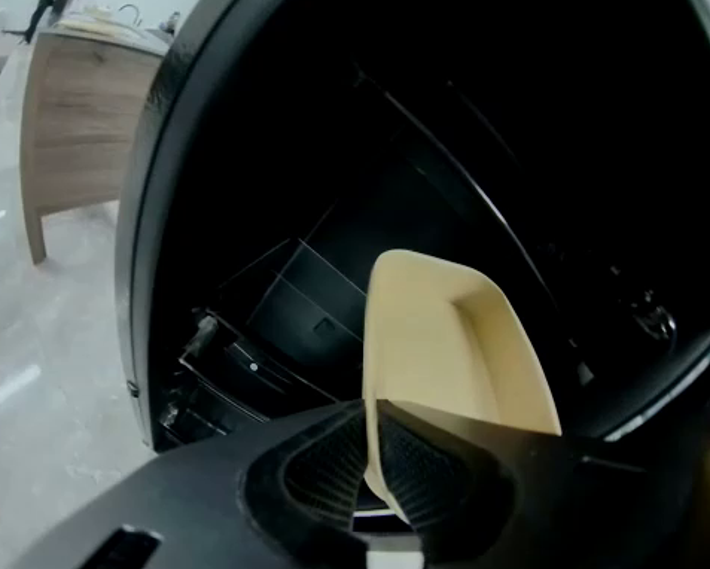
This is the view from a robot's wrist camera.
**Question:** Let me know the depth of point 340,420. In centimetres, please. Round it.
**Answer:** That's 9 cm.

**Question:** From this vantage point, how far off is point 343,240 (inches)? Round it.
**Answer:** The depth is 15 in.

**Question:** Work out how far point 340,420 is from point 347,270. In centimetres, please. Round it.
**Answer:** Around 33 cm, point to point.

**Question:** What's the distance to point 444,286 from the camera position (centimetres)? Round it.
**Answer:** I'd estimate 18 cm.

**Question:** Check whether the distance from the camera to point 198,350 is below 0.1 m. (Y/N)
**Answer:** N

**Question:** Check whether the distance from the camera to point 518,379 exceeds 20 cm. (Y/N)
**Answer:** N

